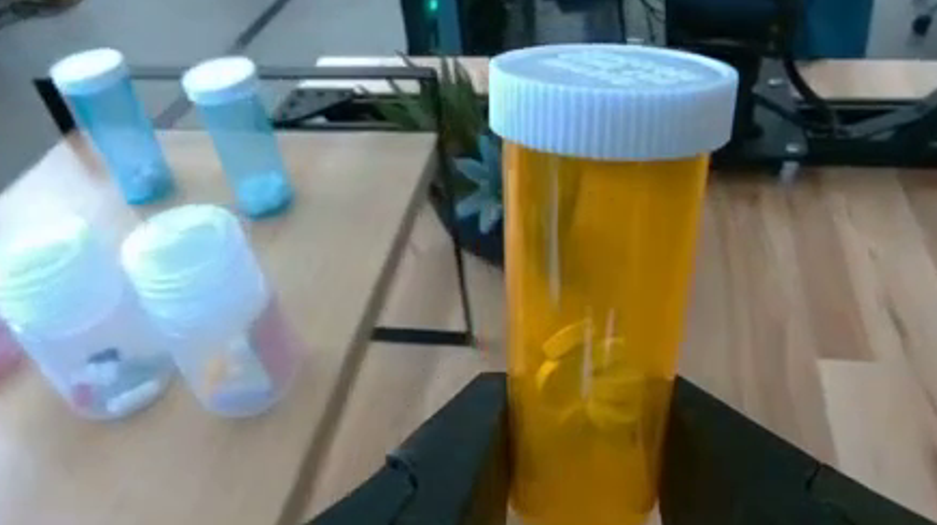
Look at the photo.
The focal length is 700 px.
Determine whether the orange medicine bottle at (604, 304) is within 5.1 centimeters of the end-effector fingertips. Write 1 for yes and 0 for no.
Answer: 1
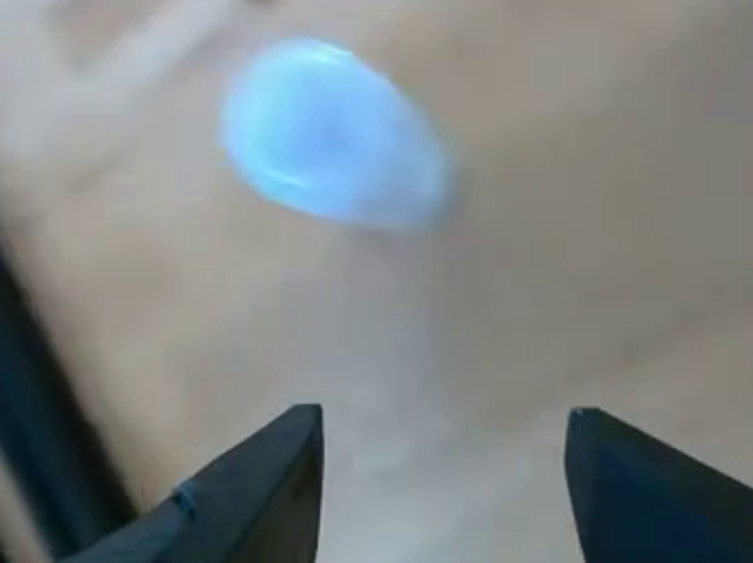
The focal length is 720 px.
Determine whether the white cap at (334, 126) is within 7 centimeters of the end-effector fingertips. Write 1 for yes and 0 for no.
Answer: 0
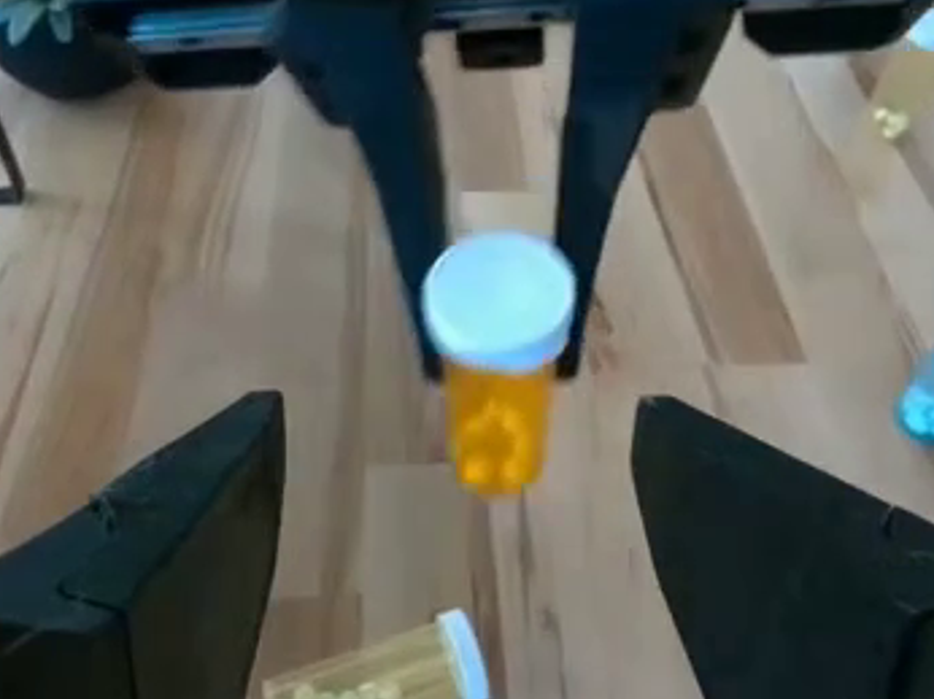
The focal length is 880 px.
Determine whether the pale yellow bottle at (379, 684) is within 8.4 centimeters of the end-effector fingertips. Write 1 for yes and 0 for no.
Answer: 0
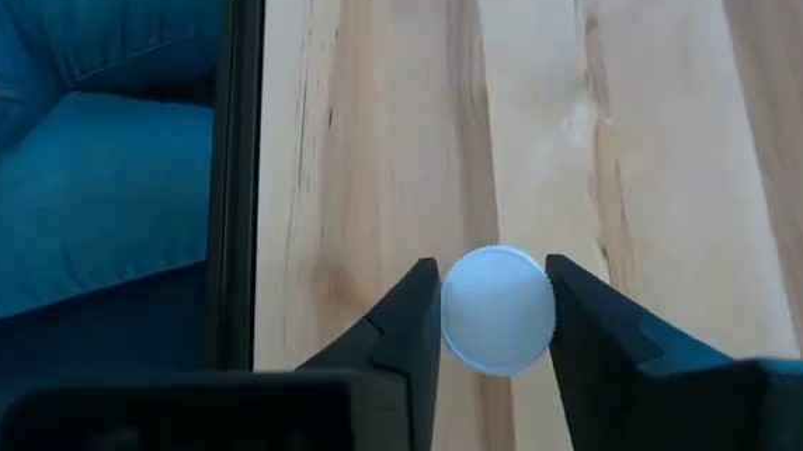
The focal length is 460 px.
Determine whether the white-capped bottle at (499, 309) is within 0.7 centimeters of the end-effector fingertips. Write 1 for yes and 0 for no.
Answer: 0
